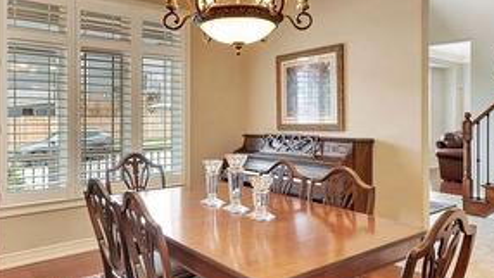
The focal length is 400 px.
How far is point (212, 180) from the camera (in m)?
2.385
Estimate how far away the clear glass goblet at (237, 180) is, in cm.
224.8
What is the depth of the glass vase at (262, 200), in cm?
200.8
